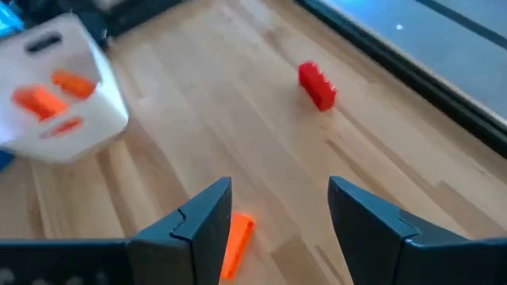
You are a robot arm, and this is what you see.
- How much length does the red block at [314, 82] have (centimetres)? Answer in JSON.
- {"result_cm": 7.2}
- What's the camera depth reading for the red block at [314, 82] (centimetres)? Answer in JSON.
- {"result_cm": 34.4}
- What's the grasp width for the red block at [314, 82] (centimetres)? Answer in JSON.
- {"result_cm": 3.2}
